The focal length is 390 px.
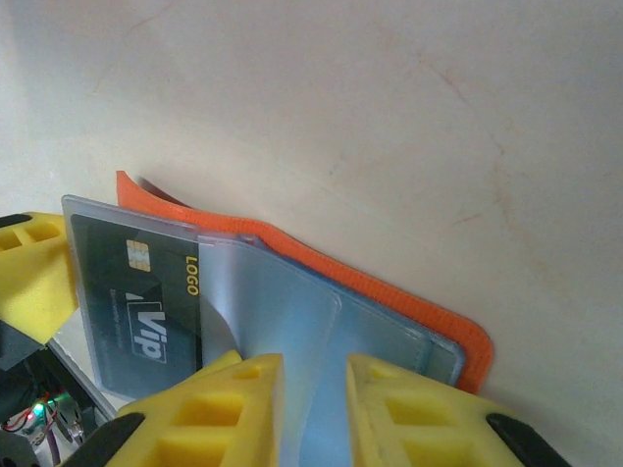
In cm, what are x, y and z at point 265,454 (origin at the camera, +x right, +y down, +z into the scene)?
(-0.8, 3.9, 6.7)

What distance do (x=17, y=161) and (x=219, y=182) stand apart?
0.676 ft

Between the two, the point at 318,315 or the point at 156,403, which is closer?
the point at 156,403

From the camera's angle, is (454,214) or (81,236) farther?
(81,236)

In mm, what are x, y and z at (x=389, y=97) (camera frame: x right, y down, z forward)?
(17, -30, 84)

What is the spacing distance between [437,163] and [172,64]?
93 millimetres

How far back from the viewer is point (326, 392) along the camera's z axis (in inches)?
4.60

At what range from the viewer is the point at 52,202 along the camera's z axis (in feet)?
0.757

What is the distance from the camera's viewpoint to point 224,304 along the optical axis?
0.128 m

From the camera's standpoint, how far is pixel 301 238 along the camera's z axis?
112 mm

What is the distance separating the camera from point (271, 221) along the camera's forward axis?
118 mm

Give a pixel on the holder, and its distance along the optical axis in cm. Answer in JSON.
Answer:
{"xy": [370, 327], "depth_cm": 10.0}

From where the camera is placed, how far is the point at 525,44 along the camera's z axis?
0.216ft

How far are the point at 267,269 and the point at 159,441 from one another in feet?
0.203

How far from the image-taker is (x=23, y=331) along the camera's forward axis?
0.156 meters

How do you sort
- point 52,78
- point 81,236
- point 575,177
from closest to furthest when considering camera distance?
point 575,177
point 81,236
point 52,78

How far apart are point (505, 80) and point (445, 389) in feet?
0.190

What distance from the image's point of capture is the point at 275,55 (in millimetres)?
99

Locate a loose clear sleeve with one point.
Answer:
(281, 312)
